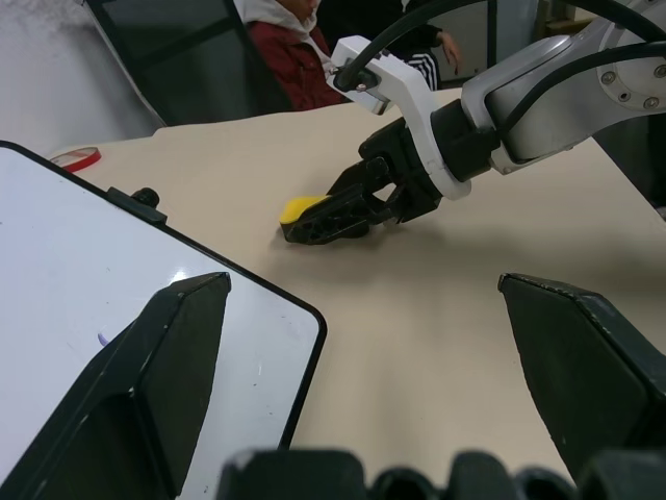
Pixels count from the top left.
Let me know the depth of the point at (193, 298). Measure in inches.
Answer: Approximately 3.1 inches.
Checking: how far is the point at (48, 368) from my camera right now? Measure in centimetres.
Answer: The camera is 16.7 centimetres from the point at (48, 368).
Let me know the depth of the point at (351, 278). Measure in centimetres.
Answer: The camera is 29.2 centimetres from the point at (351, 278).
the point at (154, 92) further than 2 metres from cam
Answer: no
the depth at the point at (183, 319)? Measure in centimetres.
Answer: Estimated at 7.4 centimetres.
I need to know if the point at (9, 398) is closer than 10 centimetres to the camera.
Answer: no
